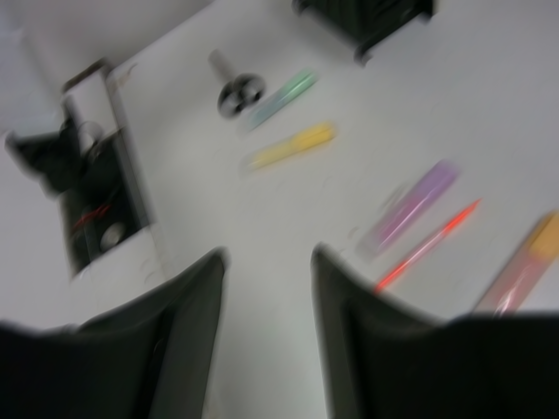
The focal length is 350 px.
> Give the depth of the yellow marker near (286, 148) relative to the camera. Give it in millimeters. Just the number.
418
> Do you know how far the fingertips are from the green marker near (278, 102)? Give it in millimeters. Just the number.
350
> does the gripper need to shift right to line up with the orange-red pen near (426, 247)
yep
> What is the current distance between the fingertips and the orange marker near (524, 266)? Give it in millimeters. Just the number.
248
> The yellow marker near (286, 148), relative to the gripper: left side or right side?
right
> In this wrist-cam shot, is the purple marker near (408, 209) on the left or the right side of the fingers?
right
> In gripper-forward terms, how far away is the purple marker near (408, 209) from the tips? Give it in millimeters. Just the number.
135
